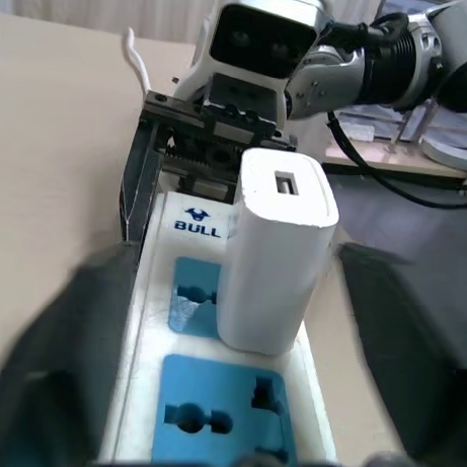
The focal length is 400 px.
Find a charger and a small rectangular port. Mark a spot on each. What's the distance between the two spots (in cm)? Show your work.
Charger: at (277, 248), depth ≈ 9.6 cm
Small rectangular port: at (285, 183), depth ≈ 10.9 cm
Gap in the image plane ≈ 1.8 cm
Depth gap = 10.9 - 9.6 = 1.3 cm
Total distance = √(gap in the image plane² + depth gap²) = √(1.8² + 1.3²) = 2.2 cm
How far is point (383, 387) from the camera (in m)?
0.082
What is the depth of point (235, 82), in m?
0.192
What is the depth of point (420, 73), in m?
0.266
